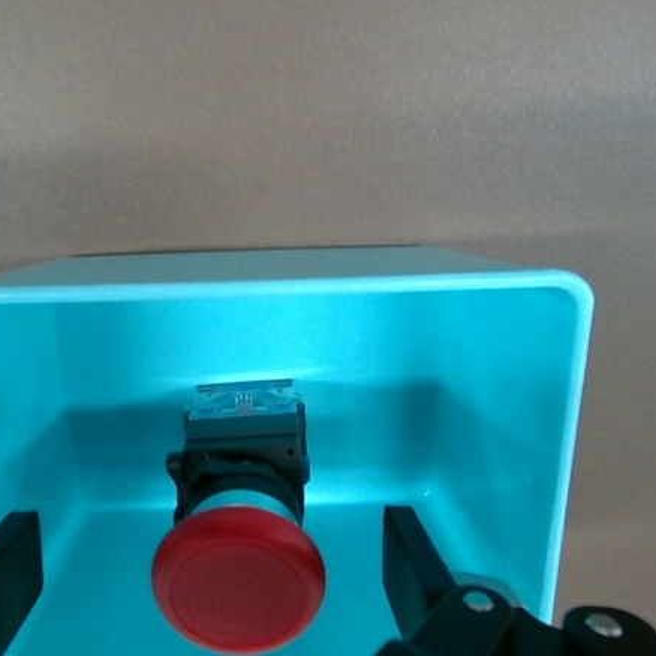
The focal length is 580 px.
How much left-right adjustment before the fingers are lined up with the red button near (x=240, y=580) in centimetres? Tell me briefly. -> Looks like 0.8 cm to the right.
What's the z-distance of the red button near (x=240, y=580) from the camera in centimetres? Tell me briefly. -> Its depth is about 12.1 cm.
